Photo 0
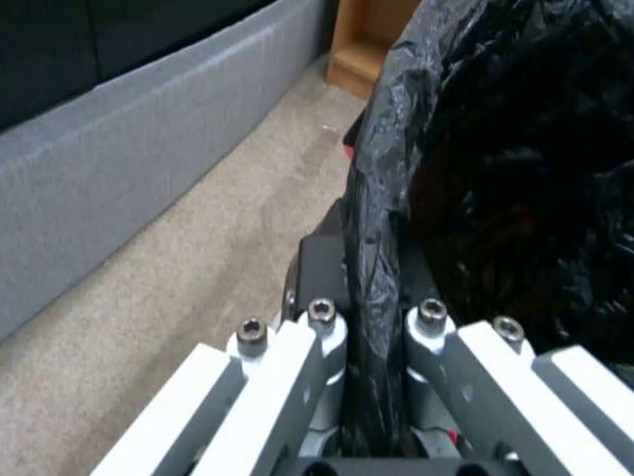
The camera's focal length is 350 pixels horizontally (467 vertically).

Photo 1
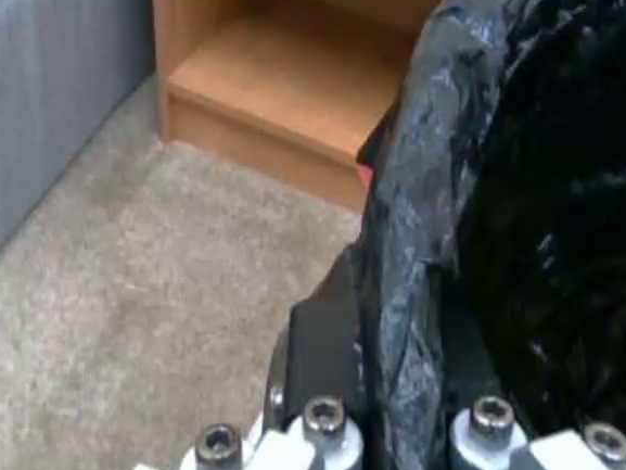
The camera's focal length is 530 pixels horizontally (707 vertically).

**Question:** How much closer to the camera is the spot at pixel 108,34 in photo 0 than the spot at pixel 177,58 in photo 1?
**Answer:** 0.242 meters

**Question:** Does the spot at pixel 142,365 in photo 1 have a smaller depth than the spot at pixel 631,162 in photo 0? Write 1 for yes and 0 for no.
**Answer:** 0

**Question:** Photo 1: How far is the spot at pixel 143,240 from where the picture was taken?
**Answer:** roughly 0.590 meters

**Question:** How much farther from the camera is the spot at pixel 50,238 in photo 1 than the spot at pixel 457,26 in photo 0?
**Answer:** 0.445 meters

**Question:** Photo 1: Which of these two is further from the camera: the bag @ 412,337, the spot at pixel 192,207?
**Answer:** the spot at pixel 192,207

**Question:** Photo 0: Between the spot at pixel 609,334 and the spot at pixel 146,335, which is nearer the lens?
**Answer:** the spot at pixel 609,334

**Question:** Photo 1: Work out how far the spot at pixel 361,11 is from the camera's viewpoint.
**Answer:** roughly 0.839 meters

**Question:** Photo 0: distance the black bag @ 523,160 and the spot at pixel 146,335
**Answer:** roughly 0.462 meters

